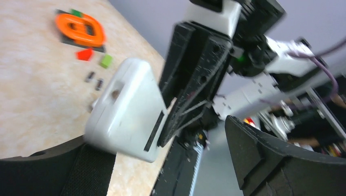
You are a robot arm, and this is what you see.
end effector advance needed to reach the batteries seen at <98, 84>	27.1cm
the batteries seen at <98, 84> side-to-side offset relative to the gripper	22.1cm left
